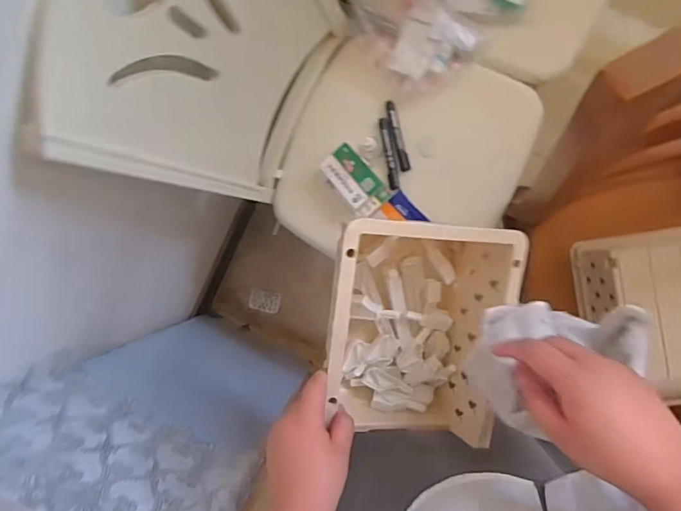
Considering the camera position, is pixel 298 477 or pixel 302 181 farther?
pixel 302 181

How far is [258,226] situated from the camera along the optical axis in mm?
1405

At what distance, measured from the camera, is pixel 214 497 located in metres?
0.67

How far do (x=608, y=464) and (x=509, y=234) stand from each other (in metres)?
0.24

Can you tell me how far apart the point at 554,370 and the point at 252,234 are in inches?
43.52

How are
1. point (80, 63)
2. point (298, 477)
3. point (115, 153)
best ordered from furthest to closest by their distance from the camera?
point (115, 153) > point (80, 63) > point (298, 477)

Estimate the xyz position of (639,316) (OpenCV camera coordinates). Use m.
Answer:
(0.287, 0.059, 0.487)

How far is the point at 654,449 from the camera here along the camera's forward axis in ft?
1.18

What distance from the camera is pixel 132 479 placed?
2.111 feet

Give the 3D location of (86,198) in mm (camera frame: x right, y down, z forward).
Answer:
(-350, -79, 699)

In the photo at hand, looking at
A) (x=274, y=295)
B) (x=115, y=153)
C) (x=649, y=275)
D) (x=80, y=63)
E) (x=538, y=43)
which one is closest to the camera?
(x=80, y=63)

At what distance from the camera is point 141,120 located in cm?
63.4

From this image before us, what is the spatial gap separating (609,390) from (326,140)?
0.70 meters

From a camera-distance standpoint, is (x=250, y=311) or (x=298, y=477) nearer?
(x=298, y=477)

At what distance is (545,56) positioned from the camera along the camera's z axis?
0.90 m

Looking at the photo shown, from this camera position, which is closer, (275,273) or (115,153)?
(115,153)

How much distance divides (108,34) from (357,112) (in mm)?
499

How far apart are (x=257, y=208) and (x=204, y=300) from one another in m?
0.29

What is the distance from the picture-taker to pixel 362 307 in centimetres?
60.7

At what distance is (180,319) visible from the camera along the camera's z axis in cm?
124.6

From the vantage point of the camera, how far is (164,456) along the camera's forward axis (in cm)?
71.3

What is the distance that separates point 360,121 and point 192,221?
402 mm

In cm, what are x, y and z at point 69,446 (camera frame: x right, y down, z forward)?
(-34.5, 24.3, 64.4)
